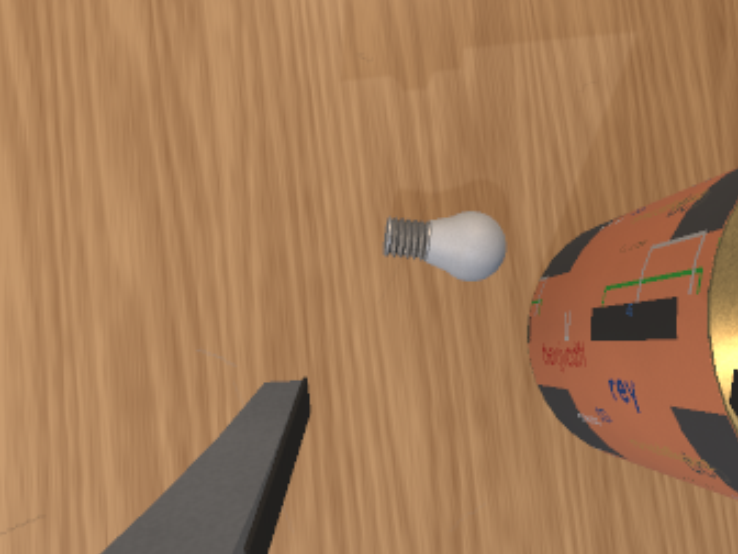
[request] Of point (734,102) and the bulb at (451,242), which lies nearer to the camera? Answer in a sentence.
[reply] The bulb at (451,242) is closer to the camera.
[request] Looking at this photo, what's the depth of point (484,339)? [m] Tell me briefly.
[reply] Roughly 0.216 m.
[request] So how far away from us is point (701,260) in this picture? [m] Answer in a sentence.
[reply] It's 0.117 m away.
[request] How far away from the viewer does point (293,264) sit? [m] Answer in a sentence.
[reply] It's roughly 0.213 m from the lens.
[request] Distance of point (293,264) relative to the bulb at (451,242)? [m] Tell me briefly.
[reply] Looks like 0.047 m.
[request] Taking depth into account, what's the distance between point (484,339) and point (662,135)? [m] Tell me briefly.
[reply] Approximately 0.092 m.
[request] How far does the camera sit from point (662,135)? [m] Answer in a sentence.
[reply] Point (662,135) sits about 0.227 m away.
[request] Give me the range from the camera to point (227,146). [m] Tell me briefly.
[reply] Around 0.215 m.
